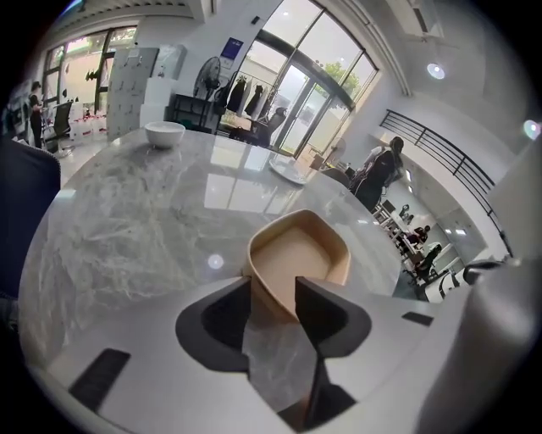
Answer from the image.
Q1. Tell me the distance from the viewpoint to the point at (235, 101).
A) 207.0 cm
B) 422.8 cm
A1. A)

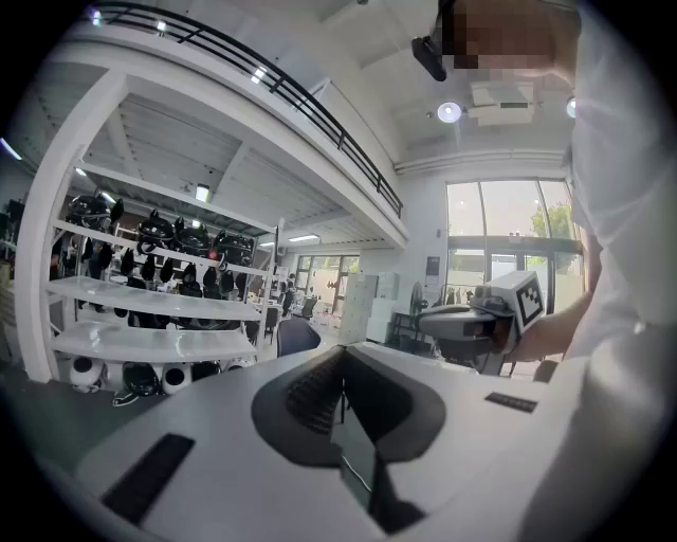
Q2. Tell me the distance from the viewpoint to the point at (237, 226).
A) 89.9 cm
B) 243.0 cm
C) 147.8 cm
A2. C)

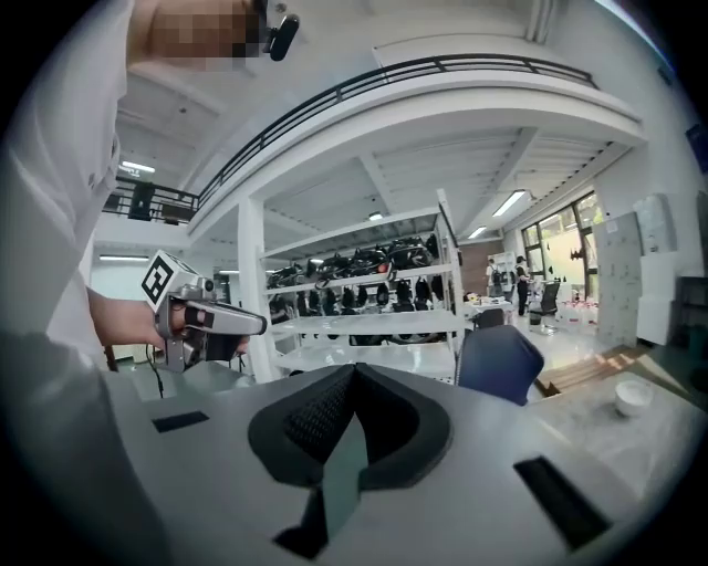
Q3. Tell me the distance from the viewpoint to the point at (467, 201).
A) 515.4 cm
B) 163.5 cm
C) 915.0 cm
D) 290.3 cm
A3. D)

